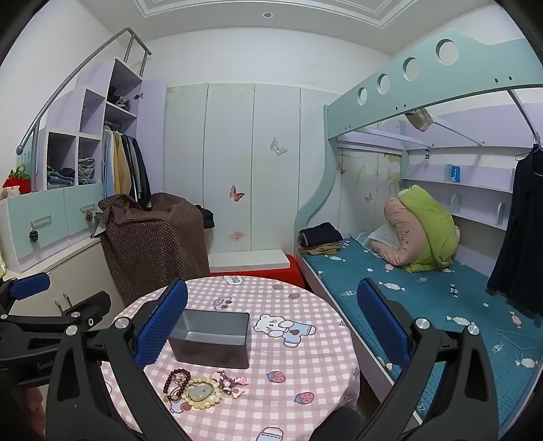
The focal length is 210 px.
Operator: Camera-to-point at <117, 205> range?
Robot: Estimated at 1.02m.
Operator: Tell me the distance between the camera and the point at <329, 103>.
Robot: Its depth is about 1.63m.
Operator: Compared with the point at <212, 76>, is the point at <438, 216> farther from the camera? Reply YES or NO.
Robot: NO
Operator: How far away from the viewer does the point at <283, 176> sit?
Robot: I'd say 1.71m.
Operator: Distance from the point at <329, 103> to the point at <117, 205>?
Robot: It comes to 1.85m.
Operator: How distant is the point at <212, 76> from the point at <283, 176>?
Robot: Around 1.10m, point to point.
